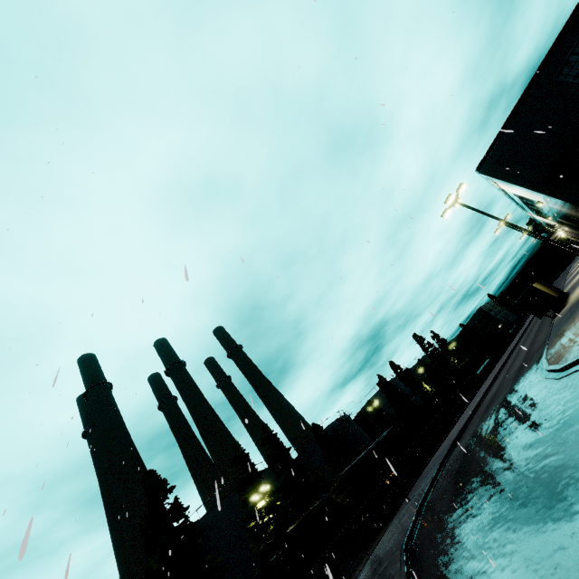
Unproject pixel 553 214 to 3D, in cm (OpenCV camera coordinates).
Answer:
(2015, -570, 2212)

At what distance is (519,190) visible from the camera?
53.0 feet

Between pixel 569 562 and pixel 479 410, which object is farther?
pixel 479 410

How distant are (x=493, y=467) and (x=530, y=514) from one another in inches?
249

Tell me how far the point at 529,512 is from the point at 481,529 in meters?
2.41

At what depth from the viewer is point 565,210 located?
54.4ft

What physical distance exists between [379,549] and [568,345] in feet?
56.2

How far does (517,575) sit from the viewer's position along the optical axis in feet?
19.3

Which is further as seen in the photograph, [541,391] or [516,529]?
[541,391]

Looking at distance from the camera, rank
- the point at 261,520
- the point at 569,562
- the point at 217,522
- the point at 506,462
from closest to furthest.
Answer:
the point at 569,562
the point at 506,462
the point at 261,520
the point at 217,522

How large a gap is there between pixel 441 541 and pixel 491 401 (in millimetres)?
20579

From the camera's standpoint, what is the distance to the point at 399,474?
29.1 metres

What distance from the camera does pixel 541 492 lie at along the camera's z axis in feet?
24.5

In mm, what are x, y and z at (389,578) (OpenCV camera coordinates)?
(4200, 12145, 12164)

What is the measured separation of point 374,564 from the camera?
16812 mm

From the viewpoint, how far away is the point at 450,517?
40.3 feet

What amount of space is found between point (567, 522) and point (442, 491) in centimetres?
1413

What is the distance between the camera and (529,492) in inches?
316

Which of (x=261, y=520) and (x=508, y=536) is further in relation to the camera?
(x=261, y=520)

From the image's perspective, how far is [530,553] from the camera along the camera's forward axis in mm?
6043

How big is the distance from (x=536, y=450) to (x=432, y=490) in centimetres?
1301

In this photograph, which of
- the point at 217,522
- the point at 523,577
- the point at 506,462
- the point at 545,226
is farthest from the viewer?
the point at 545,226

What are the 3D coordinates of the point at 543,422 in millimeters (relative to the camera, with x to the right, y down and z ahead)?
(9834, 5171, 11219)
